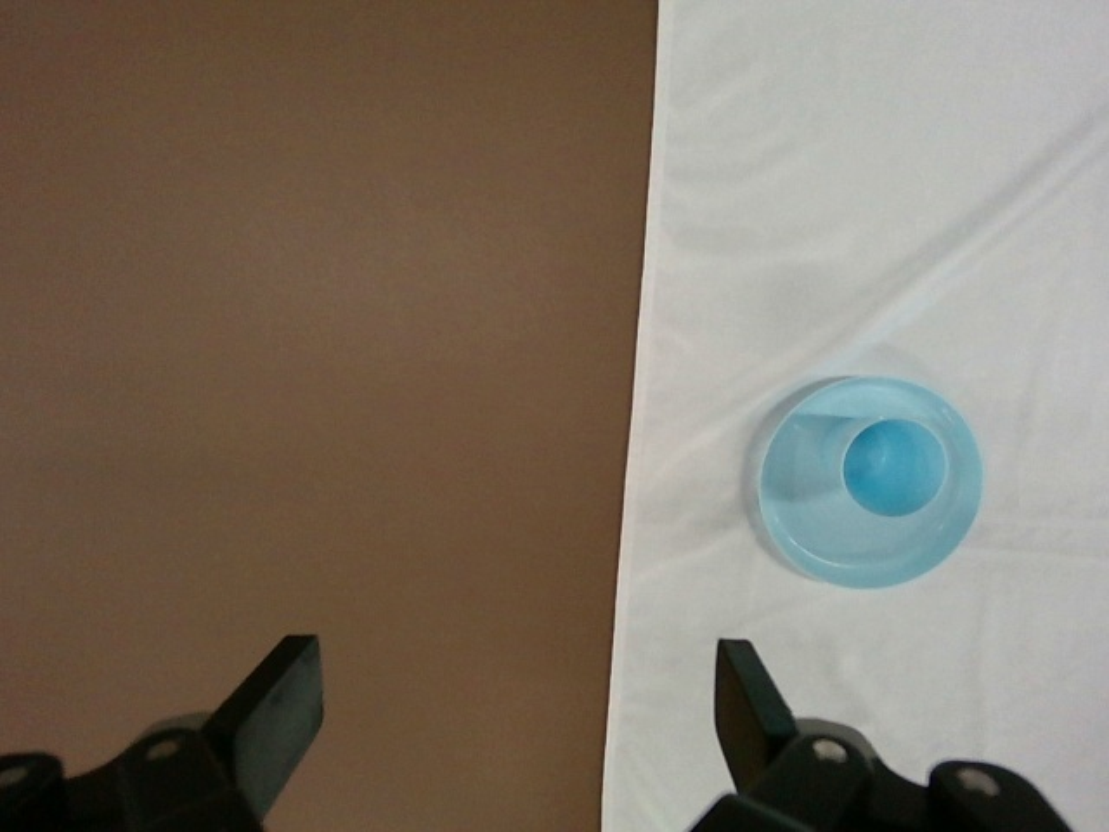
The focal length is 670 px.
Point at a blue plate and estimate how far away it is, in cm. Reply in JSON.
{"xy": [872, 467], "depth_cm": 57.7}
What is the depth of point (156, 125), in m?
0.588
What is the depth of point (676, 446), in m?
0.593
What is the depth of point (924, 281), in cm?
55.7
